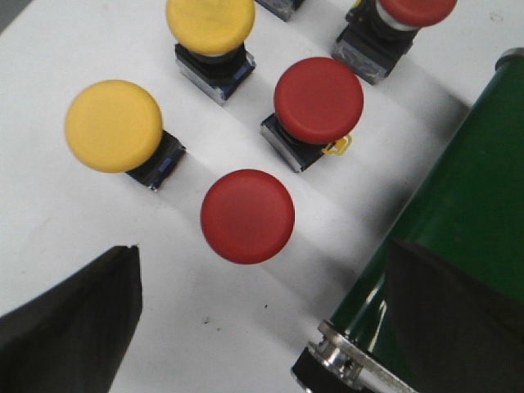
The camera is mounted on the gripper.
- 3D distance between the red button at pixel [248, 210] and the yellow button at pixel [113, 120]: 65 mm
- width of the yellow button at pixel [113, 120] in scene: 37 mm
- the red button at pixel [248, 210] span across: 37 mm
